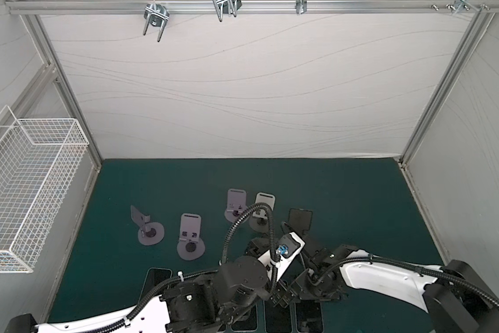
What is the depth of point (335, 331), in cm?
83.9
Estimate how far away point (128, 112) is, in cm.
109.9
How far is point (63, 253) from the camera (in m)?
1.034
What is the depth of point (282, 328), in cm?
83.8
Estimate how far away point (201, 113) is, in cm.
110.6
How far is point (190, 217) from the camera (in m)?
0.939
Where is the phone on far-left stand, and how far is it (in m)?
(249, 324), 0.842 m
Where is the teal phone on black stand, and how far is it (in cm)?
(277, 324), 85.0 cm
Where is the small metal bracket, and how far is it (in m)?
(301, 3), 0.800 m
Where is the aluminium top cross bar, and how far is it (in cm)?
(445, 3), 81.6 cm
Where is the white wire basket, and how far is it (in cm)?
(3, 210), 69.8 cm
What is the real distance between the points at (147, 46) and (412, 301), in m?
0.902
